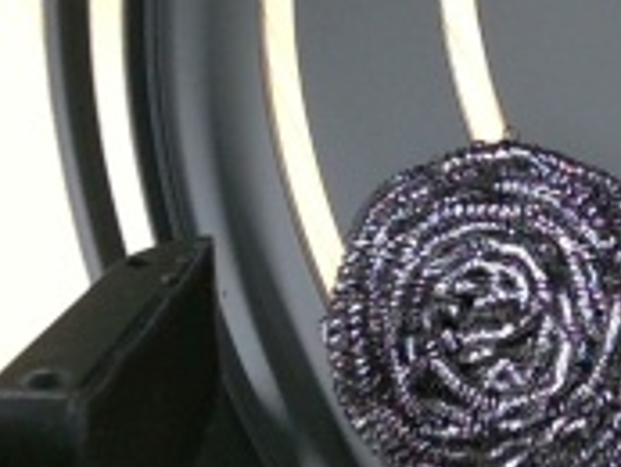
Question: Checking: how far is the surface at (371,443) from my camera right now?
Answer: 11.9 cm.

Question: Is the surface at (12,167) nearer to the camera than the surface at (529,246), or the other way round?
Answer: The surface at (529,246).

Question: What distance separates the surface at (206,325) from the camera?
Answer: 9.7 cm.

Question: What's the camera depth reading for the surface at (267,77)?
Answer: 17.5 cm.

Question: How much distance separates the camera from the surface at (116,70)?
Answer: 18.3 cm.

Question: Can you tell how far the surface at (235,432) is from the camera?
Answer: 16.1 cm.

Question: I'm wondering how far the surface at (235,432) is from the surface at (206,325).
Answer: 7.1 cm.

